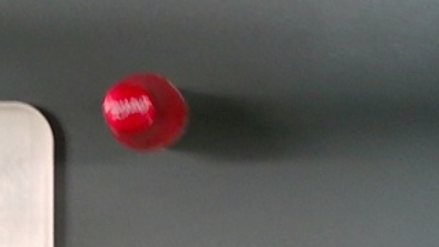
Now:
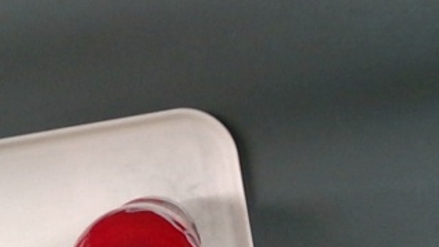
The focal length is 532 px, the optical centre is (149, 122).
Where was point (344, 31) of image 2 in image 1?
[151, 64]
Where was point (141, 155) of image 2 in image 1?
out of view
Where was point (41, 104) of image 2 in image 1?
out of view
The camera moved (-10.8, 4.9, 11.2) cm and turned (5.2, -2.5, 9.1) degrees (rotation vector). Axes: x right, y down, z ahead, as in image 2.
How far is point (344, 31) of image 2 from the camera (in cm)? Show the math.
In image 1: (151, 64)
Lens distortion: small
Corrected for the turn = (151, 64) rotated by (-5.2, 2.5, -9.1) degrees = (169, 111)
Disparity in x = 169 - 344 = -175 px
Pixels from centre = 169 - 149 = 20 px
Depth = (focal length × move right - pixels from centre × move ahead) / disparity = (532 × (-10.8) - 20 × 11.2) / (-175) = (-5745.6 - 224) / (-175) = -5969.6 / (-175) = 34.1 cm
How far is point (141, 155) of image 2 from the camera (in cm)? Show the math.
In image 1: out of view, so can't triangulate
Depth by eye ≈ 34.9 cm
